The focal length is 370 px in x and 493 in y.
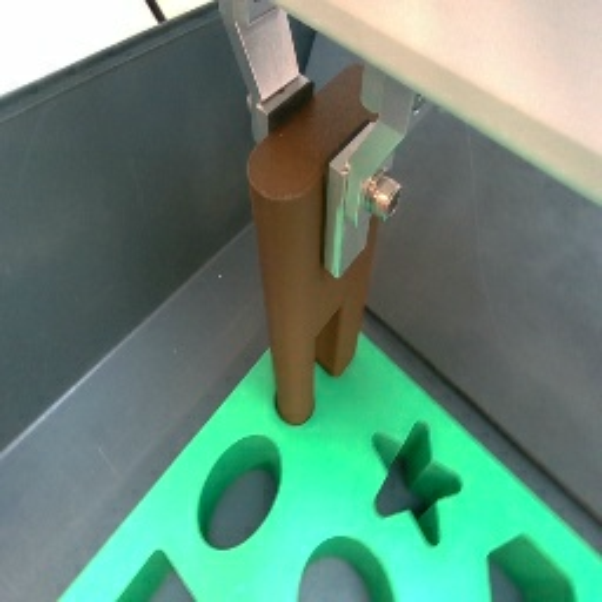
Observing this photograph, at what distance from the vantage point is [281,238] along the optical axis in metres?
0.120

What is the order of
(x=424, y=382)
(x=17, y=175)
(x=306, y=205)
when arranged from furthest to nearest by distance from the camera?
1. (x=424, y=382)
2. (x=17, y=175)
3. (x=306, y=205)

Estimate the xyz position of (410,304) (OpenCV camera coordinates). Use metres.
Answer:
(0.101, 0.002, 0.318)

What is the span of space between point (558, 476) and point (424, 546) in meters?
0.143

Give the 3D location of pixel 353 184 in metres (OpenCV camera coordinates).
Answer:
(0.018, -0.026, 0.111)

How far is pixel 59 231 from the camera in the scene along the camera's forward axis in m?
0.243

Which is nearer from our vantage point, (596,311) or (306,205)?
(306,205)

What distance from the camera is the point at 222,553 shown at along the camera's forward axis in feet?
0.645

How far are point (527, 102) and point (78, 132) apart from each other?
0.253 metres

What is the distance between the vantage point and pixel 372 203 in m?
0.112

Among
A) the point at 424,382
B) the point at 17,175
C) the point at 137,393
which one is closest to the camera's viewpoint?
the point at 17,175

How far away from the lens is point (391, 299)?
32.6 centimetres

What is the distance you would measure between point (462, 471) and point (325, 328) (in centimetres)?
11.1

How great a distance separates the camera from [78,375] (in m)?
0.287

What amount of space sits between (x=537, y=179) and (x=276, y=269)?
243 millimetres

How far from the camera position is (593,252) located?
25.9 centimetres

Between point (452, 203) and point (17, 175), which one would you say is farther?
point (452, 203)

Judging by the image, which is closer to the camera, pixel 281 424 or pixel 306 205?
pixel 306 205

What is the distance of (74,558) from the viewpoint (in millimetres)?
233

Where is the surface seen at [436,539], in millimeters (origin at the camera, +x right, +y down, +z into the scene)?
(83, 105, 213)

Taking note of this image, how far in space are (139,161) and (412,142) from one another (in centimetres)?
22.1

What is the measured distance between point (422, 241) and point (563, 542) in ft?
0.596

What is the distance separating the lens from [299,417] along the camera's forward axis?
224mm
